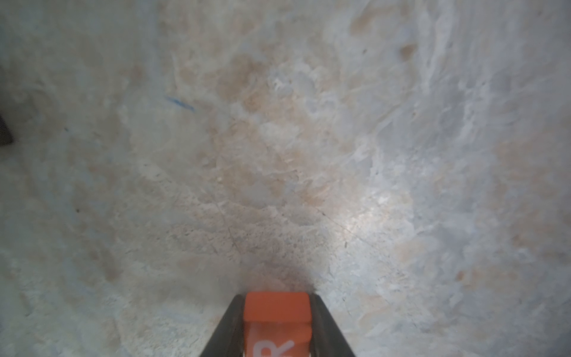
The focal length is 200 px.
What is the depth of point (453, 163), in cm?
7.6
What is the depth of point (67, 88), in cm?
6.6
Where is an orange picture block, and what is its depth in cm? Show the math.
Position in the image: (276, 313)
Edges: (244, 324), (310, 324)
Span in pixels = 310 − 244 = 66 px
Real span ≈ 2.6 cm
Distance from the camera = focal length × real span ÷ span in pixels = 200 × 2.6 ÷ 66 = 7.9 cm
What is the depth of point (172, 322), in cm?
9.6
